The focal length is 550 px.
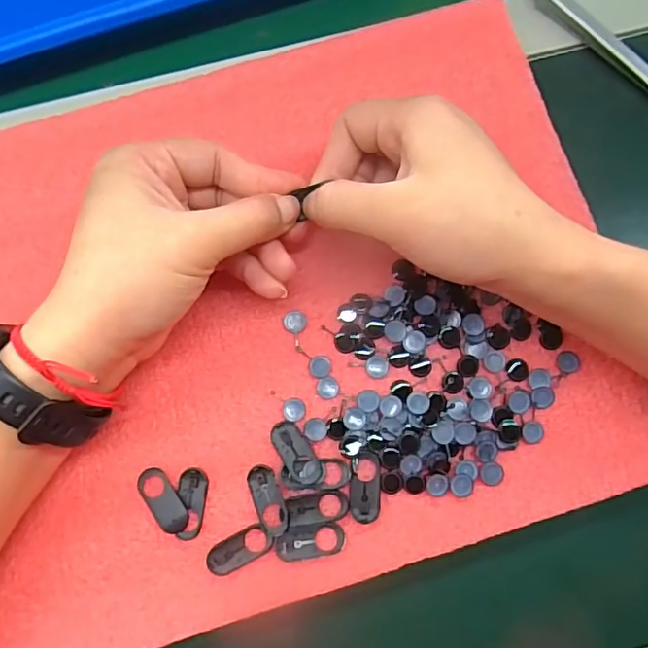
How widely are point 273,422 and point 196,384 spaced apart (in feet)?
0.137

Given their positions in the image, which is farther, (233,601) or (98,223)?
(233,601)

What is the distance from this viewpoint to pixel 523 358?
270mm

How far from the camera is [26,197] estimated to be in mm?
285

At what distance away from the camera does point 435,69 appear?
29.4cm

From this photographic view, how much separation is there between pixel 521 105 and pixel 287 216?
0.146 meters

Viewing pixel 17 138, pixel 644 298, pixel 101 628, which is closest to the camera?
pixel 644 298

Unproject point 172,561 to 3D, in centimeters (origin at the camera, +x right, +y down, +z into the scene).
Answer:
(-7.0, 10.9, 25.4)

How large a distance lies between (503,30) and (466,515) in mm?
254

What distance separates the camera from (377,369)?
268 millimetres

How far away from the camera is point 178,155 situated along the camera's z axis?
233 mm

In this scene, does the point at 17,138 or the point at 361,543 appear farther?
the point at 17,138

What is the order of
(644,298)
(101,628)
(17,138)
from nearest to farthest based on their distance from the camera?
(644,298) → (101,628) → (17,138)

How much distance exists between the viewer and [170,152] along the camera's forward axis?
0.231 m

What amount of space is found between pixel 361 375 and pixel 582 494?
0.383 ft

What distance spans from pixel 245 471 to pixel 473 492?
4.25 inches

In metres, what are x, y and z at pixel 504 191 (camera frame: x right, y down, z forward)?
(0.069, -0.050, 0.210)

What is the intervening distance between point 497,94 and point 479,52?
0.025 meters

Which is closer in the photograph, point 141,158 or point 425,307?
point 141,158

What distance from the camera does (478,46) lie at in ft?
0.971

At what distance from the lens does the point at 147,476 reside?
259 mm

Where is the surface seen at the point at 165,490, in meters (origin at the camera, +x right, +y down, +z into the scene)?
(-0.073, 0.077, 0.257)

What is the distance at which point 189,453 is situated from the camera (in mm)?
262
